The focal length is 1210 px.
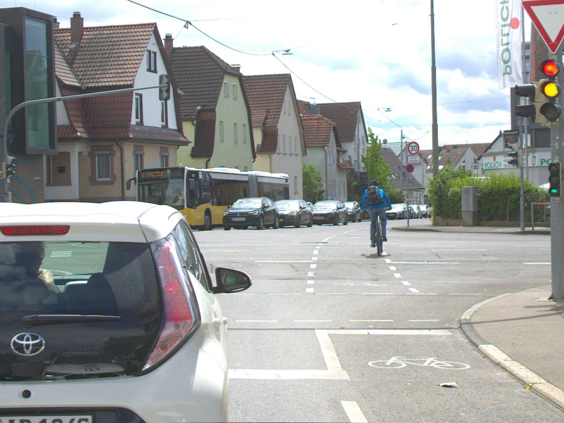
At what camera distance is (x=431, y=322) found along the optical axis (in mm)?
14486

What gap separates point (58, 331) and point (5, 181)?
4611 cm

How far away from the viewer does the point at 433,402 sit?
900cm

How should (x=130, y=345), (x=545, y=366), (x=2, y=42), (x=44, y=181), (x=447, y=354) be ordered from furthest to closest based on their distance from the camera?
(x=44, y=181), (x=2, y=42), (x=447, y=354), (x=545, y=366), (x=130, y=345)

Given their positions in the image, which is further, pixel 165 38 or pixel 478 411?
pixel 165 38

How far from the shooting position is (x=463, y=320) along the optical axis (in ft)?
49.0

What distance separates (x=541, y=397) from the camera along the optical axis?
9235 mm

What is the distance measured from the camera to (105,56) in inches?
2534

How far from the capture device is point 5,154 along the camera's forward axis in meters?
49.6

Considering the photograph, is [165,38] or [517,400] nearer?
[517,400]

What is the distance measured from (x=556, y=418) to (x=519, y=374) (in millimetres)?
1710

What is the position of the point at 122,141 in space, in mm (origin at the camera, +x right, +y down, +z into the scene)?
(-8214, -3572, 61975)

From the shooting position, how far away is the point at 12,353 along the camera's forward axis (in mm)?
4854

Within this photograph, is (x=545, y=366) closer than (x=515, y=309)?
Yes

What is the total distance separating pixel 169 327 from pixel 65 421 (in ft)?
1.81

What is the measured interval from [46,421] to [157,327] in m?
0.57

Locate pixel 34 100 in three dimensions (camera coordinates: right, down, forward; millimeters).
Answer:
(-10629, -4706, 51589)

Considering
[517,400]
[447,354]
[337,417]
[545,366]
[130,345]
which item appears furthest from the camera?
[447,354]

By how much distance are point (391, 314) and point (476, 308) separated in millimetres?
1598

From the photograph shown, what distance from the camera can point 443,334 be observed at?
13274mm

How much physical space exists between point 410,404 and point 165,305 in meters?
4.26

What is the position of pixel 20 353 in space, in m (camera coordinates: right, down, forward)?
(-1.05, 0.56, 4.82)

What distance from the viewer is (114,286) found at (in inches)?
194
